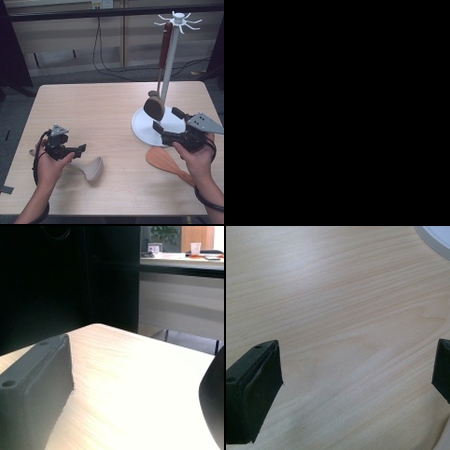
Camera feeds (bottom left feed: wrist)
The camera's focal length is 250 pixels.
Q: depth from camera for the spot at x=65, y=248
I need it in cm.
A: 150.9 centimetres
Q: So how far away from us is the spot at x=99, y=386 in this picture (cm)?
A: 43.1 centimetres
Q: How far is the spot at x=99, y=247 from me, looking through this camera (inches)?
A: 56.7 inches
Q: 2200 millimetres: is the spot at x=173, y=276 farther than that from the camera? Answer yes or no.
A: no
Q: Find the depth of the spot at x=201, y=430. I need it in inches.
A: 11.7 inches
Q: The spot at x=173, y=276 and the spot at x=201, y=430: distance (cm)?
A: 137.5 centimetres
